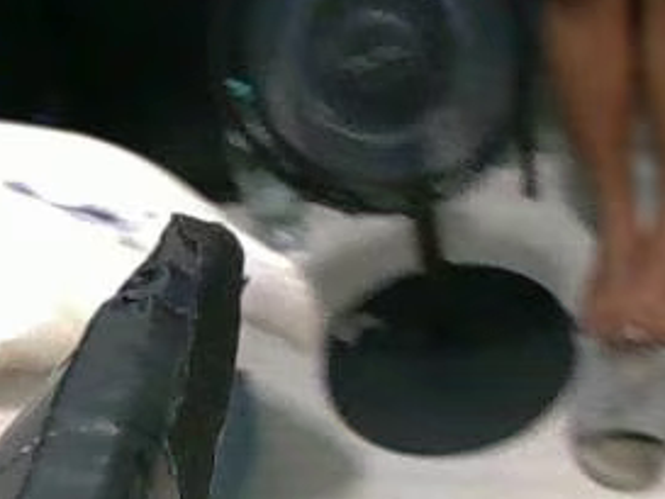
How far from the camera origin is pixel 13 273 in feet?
2.334

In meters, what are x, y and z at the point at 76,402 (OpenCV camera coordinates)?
(-0.020, 0.012, 0.078)

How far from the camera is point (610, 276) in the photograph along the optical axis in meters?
1.300

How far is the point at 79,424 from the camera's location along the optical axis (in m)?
0.076

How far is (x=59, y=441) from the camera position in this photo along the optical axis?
7.5 cm

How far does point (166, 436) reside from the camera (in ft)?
0.259

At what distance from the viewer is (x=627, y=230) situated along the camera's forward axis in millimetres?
1307

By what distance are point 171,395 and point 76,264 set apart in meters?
0.665

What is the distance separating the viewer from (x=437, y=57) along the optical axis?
100.9 cm

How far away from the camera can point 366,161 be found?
103.6 cm

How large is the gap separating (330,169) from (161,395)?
961 mm

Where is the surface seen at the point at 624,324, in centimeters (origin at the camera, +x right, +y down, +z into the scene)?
(36.7, 9.4, 124.3)

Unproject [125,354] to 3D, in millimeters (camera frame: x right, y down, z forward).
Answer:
(-17, 8, 83)

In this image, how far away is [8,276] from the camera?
71.0 cm
